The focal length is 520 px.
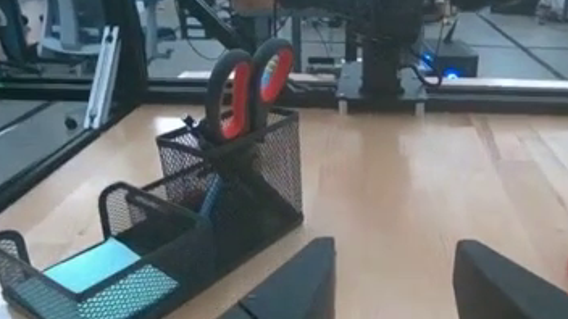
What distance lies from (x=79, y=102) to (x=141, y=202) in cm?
49.6

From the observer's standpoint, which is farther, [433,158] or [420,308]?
[433,158]

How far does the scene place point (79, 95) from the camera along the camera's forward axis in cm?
85.2

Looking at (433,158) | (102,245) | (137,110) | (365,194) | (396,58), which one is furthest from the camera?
(137,110)

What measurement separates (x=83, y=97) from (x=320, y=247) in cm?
82.1

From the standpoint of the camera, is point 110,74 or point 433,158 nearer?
point 433,158

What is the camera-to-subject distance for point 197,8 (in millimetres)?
765

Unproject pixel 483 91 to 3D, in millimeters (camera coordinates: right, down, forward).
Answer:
(310, -107, 781)

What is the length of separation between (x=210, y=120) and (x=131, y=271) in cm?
10.9

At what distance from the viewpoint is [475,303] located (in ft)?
0.285

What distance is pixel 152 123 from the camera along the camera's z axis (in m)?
0.744

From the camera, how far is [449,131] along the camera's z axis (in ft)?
2.188

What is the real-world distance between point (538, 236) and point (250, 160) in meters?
0.253

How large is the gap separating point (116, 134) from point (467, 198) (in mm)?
454

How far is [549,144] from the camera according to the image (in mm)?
612

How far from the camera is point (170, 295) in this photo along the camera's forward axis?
1.189 feet

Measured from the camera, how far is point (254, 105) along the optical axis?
367mm

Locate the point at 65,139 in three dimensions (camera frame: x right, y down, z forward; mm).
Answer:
(-284, -25, 721)

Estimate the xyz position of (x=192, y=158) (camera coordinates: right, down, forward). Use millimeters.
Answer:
(-64, 0, 382)

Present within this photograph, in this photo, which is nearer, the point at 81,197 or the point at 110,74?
the point at 81,197

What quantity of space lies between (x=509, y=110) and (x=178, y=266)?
1.870ft

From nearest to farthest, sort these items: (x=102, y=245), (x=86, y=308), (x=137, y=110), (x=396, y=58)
1. (x=86, y=308)
2. (x=102, y=245)
3. (x=396, y=58)
4. (x=137, y=110)

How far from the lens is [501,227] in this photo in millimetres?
437
